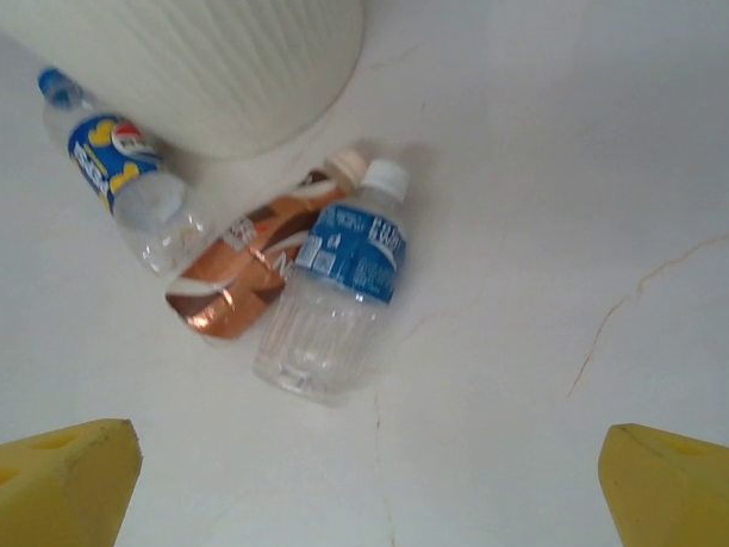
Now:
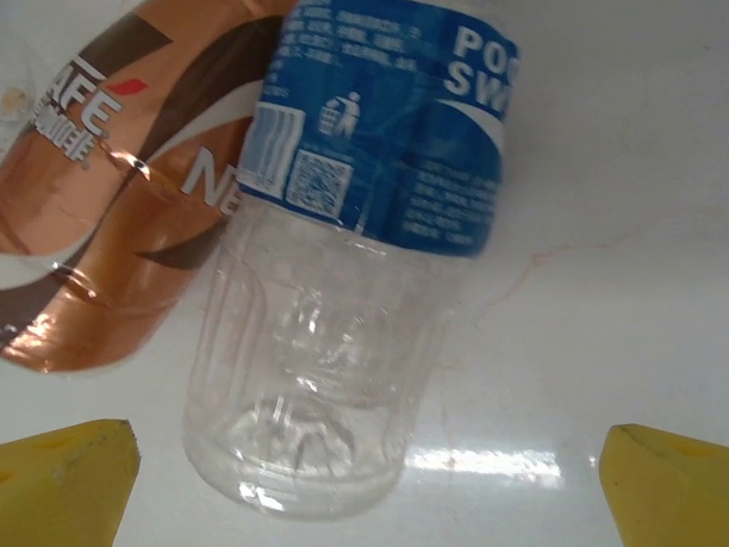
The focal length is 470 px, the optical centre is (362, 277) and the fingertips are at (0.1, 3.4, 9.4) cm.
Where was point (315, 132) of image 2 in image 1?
[324, 247]
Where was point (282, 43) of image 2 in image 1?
[318, 219]
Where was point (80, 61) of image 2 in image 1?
[244, 217]
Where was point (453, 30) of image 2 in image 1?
[372, 219]
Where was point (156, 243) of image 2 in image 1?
[258, 287]
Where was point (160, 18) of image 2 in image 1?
[276, 207]
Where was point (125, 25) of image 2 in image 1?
[263, 208]
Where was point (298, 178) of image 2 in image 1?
[317, 260]
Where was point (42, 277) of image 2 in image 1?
[212, 291]
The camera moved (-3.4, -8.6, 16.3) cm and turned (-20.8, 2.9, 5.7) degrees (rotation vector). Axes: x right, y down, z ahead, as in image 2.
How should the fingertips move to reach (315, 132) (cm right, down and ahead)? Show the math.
Match in image 1: (324, 247)
Lens distortion: small
Without the rotation = (324, 247) rotated by (20.8, -2.9, -5.7) degrees = (283, 69)
Parallax in y = 69 - 132 = -63 px
Pixels from centre = 69 - 277 = -208 px
Depth = (focal length * move down - pixels from centre * move ahead) / parallax = (470 * (-8.6) - (-208) * 16.3) / (-63) = (-4042 - (-3390.4)) / (-63) = -651.6 / (-63) = 10.3 cm
Right of the camera = (x - centre x) * depth / focal length = (315 - 362) * 10.3 / 470 = -1.0 cm
Down from the camera = (y - centre y) * depth / focal length = (132 - 277) * 10.3 / 470 = -3.2 cm
From the fingertips = (right, down, depth) - fingertips = (-1.0, -3.2, 10.3) - (0.1, 3.4, 9.4) = (-1.1, -6.6, 0.9) cm
Between the fingers? no
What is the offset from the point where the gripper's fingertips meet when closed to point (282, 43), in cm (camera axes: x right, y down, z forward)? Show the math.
Match in image 1: (318, 219)
Lens distortion: small
Without the rotation = (318, 219) rotated by (20.8, -2.9, -5.7) degrees = (271, 35)
Parallax in x = 271 - 282 = -11 px
Pixels from centre = 271 - 362 = -91 px
Depth = (focal length * move right - pixels from centre * move ahead) / parallax = (470 * (-3.4) - (-91) * 16.3) / (-11) = (-1598 - (-1483.3)) / (-11) = -114.7 / (-11) = 10.4 cm
Right of the camera = (x - centre x) * depth / focal length = (282 - 362) * 10.4 / 470 = -1.8 cm
Down from the camera = (y - centre y) * depth / focal length = (43 - 277) * 10.4 / 470 = -5.2 cm
From the fingertips = (right, down, depth) - fingertips = (-1.8, -5.2, 10.4) - (0.1, 3.4, 9.4) = (-1.9, -8.6, 1.0) cm
Between the fingers? no
